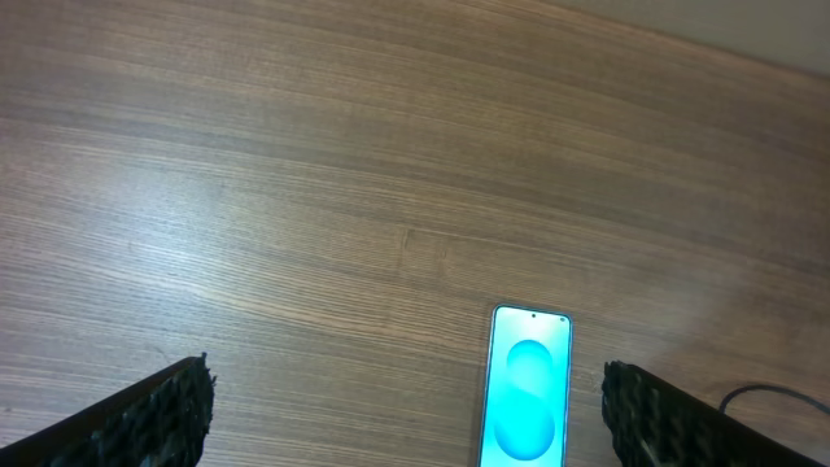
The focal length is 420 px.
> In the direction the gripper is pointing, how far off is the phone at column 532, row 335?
21.4 cm
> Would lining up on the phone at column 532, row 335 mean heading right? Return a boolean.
True
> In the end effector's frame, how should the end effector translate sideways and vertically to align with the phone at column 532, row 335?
10.0 cm to the right, 16.3 cm down
